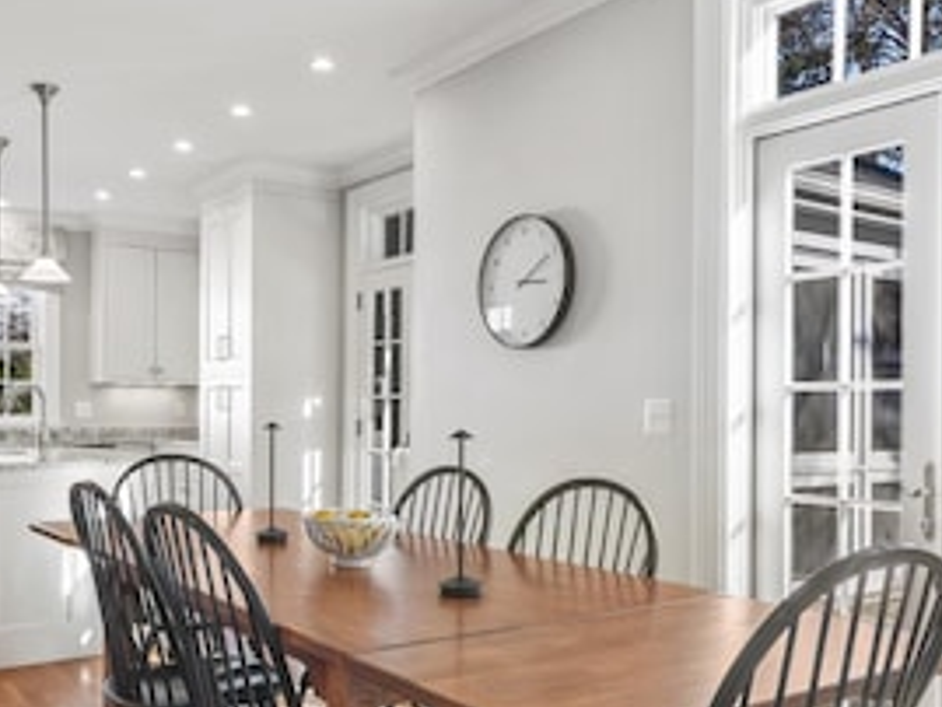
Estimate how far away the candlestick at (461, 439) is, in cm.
227.5
